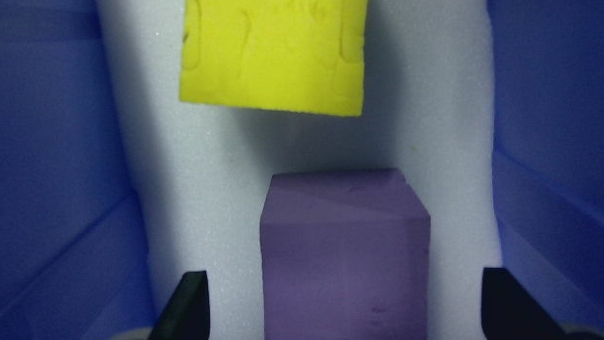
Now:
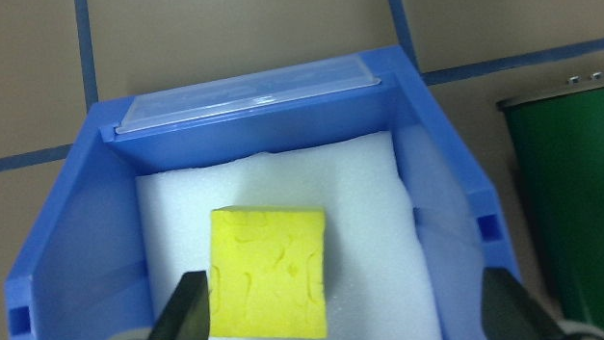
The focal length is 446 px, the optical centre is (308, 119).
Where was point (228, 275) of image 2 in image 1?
[215, 13]
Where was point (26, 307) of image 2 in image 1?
out of view
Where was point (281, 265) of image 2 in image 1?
[301, 2]
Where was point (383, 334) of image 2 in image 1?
[421, 132]
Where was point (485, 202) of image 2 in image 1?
out of view
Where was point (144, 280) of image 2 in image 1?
[97, 39]
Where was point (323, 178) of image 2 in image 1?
out of view
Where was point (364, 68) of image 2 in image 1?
out of view
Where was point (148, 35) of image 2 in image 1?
out of view
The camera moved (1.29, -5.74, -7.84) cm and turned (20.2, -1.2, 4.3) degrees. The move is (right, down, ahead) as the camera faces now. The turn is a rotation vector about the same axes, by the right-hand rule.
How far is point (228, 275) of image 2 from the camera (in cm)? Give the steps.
Match in image 1: (215, 13)
Lens distortion: small
Without the rotation = (215, 13) rotated by (-20.2, 1.2, -4.3) degrees = (225, 179)
Disparity in y = 179 - 275 = -96 px
Pixels from centre = 179 - 119 = 60 px
Depth = (focal length * move down - pixels from centre * move ahead) / disparity = (446 * (-5.74) - 60 * (-7.84)) / (-96) = (-2560.04 - (-470.4)) / (-96) = -2089.64 / (-96) = 21.8 cm
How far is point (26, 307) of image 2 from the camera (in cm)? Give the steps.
Match in image 1: out of view, so can't triangulate
Depth ~ 17.3 cm
